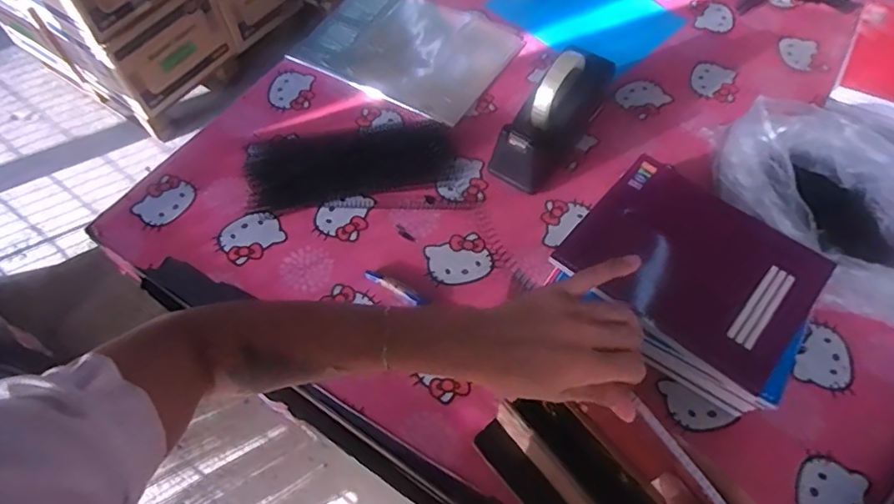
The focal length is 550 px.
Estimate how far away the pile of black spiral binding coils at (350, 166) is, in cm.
76.7
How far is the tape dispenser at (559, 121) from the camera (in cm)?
74.5
